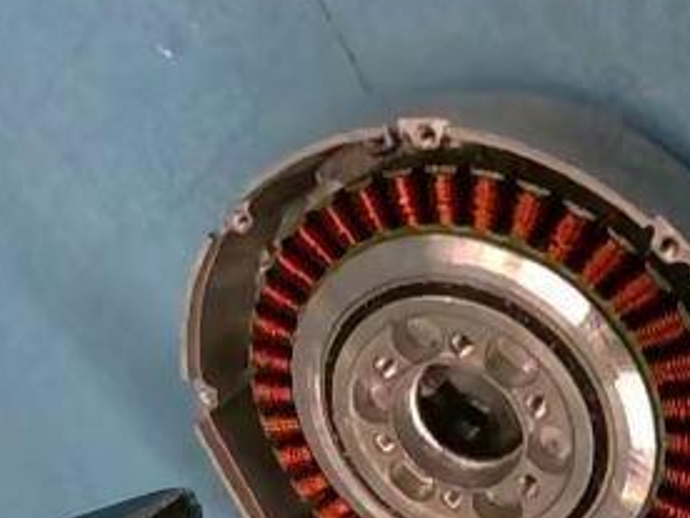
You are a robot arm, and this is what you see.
line length the motor housing at pixel (488,421) to pixel (168,193):
8.2 cm.
depth of the motor housing at pixel (488,421):
14.4 cm.
pixel (161,151) camera range:
19.0 cm.
pixel (273,243) z distance from camera:
15.5 cm.
estimated depth of pixel (168,193):
19.3 cm.
